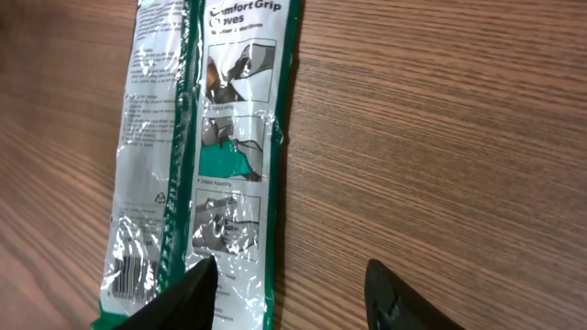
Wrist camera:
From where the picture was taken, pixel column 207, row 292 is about 0.085 metres away.
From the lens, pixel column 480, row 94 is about 0.147 metres away.
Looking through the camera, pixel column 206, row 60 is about 0.197 metres away.
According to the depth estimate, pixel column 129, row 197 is 0.217 metres from the camera.
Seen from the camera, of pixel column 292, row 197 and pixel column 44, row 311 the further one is pixel column 44, row 311.
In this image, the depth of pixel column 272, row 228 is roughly 0.178 metres.
